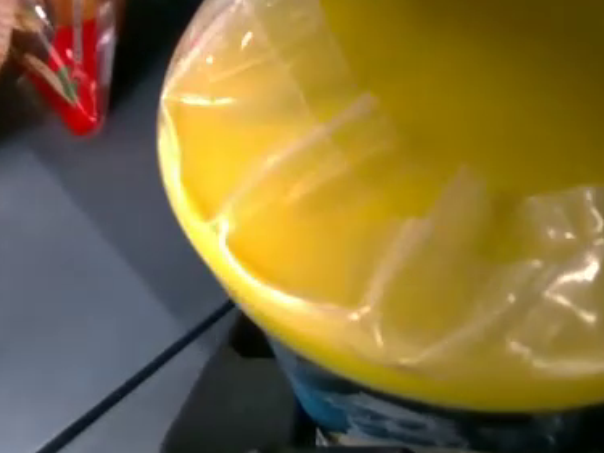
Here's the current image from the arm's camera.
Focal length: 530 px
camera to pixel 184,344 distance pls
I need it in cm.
The depth is 27.2 cm.

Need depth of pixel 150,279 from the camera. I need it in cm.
Around 29.2 cm.

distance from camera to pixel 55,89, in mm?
Its depth is about 351 mm.

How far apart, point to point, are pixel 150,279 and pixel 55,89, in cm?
About 14.6 cm.

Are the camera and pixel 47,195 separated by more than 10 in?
yes

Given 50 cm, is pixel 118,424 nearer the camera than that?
yes

